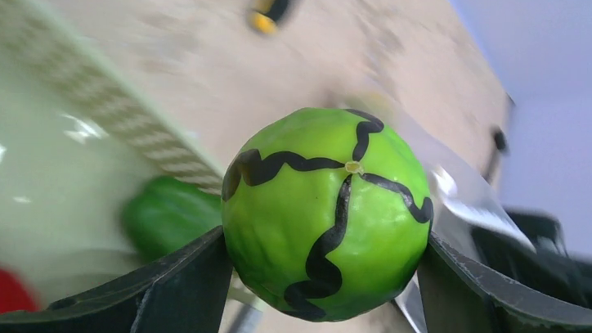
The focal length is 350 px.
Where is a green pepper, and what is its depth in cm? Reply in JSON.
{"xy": [171, 213], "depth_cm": 24.0}
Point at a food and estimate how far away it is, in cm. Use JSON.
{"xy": [327, 204], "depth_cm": 9.7}
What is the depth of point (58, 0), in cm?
24.0
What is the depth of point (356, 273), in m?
0.101
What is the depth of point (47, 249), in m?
0.234
